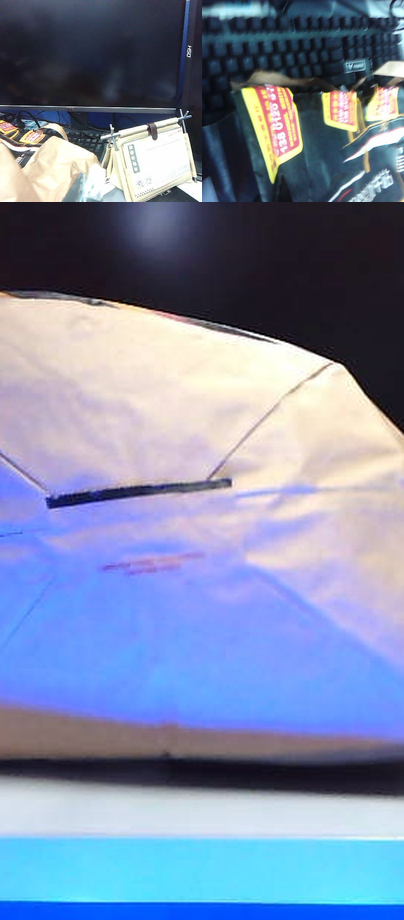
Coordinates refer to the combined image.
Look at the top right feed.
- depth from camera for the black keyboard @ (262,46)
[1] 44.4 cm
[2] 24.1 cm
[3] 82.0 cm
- 2
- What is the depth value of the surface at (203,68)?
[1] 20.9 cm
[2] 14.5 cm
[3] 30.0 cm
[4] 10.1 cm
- 1
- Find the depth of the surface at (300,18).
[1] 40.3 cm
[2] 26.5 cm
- 2
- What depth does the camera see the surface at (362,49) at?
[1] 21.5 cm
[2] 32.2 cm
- 2
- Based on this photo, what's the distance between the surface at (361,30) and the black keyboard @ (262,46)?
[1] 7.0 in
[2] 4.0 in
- 1
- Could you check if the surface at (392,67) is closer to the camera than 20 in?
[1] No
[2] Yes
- 2
